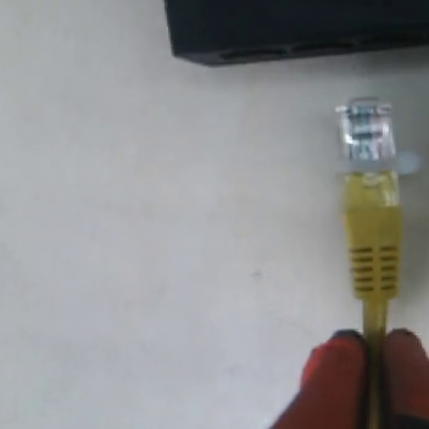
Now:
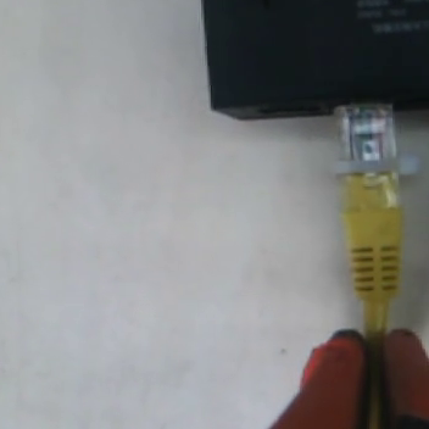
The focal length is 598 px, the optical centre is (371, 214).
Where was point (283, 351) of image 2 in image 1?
[264, 301]
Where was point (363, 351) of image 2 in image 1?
on the gripper
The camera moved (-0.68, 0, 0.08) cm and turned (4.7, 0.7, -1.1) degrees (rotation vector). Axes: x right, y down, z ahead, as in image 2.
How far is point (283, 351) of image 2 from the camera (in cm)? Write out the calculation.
Match in image 1: (264, 301)
Lens distortion: small
Without the rotation = (264, 301) rotated by (-4.7, -0.7, 1.1) degrees = (253, 350)
Parallax in x = 253 − 283 = -30 px
Pixels from centre = 253 − 371 = -118 px
Depth = (focal length × move right − pixels from centre × move ahead) ÷ parallax = (598 × (-0.68) − (-118) × 0.08) ÷ (-30) = (-406.64 − (-9.44)) ÷ (-30) = -397.2 ÷ (-30) = 13.2 cm
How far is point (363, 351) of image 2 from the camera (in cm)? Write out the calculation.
Match in image 1: it moves with the camera, so can't triangulate
Estimated depth ≈ 10.4 cm
